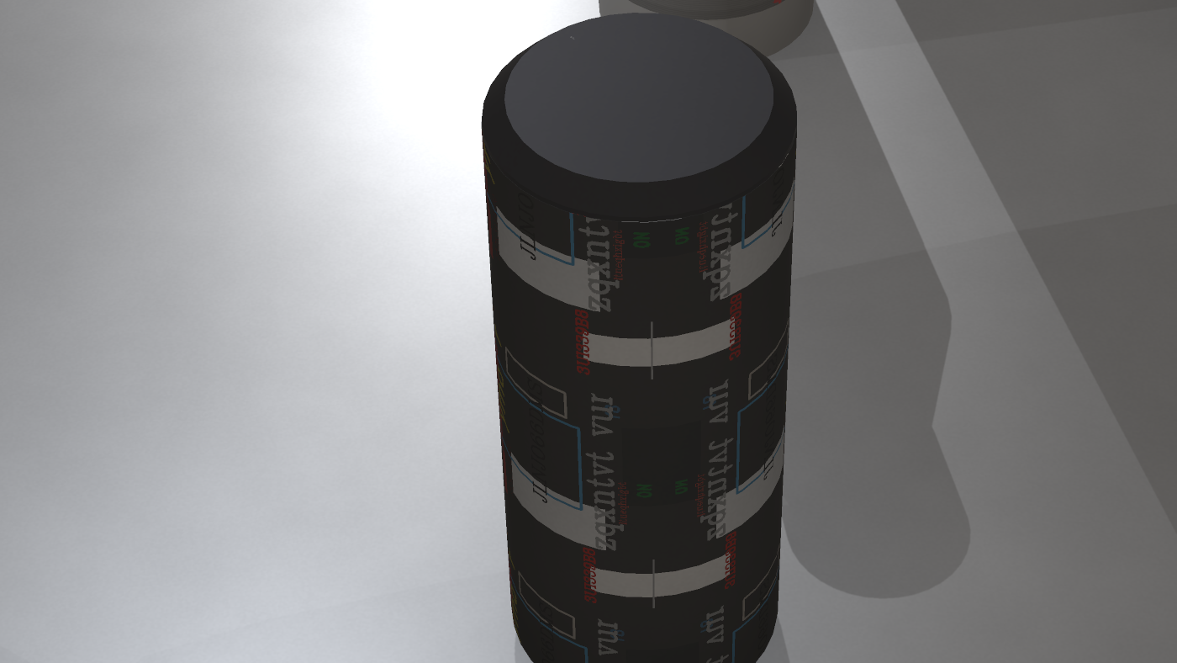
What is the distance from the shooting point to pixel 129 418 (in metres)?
0.597

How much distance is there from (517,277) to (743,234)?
0.040 meters

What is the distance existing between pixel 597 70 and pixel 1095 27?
0.258 m

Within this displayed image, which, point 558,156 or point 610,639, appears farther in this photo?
point 610,639

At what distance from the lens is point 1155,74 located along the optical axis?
2.214 ft

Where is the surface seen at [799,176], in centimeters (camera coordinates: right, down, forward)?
(5.0, -3.7, 65.0)

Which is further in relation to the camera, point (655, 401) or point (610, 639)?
point (610, 639)

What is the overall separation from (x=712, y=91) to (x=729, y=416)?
2.33 inches

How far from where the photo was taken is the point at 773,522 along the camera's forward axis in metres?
0.518

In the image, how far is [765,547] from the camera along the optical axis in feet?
1.701

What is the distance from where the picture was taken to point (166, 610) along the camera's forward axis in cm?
55.7

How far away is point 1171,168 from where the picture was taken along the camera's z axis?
0.649 m

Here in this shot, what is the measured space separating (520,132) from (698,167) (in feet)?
0.100

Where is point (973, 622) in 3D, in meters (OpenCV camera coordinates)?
(0.077, 0.058, 0.551)

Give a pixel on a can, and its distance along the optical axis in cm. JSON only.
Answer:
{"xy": [641, 337], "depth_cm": 46.3}

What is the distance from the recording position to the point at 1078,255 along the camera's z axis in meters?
0.628

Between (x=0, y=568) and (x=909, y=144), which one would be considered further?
(x=909, y=144)

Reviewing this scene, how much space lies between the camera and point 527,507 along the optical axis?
50.8 centimetres
